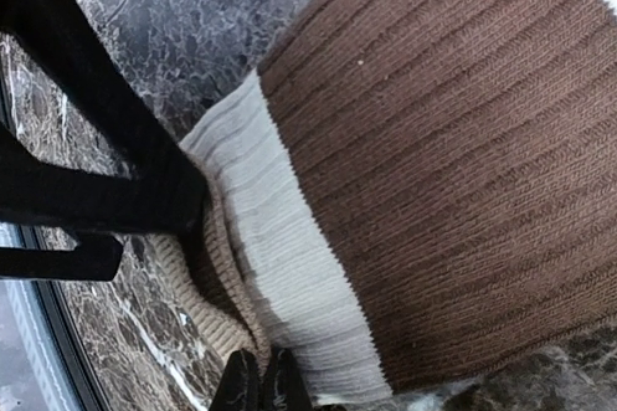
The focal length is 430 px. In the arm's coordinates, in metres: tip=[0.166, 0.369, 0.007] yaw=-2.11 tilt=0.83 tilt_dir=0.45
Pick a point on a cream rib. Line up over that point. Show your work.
Cream rib: pixel (284, 241)
Spot straight below the gripper: (266, 368)
Offset right in the picture ≈ 0.007 m
Offset up in the picture ≈ 0.033 m
Picture right, in the arm's axes = (cos(yaw), sin(yaw)) = (cos(-2.11), sin(-2.11)) = (-0.513, -0.858)
Picture up, in the arm's axes = (-sin(yaw), cos(yaw)) = (0.858, -0.513)
Move = offset right × picture right + offset up × picture up = 0.007 × (-0.513, -0.858) + 0.033 × (0.858, -0.513) = (0.025, -0.023) m
Target = tip + move = (0.166, 0.369) + (0.025, -0.023) = (0.191, 0.346) m
Distance to move = √(0.025² + (-0.023)²) = 0.034 m
Lined up before moving (within 0.02 m)? 0.034 ≥ 0.02, so no
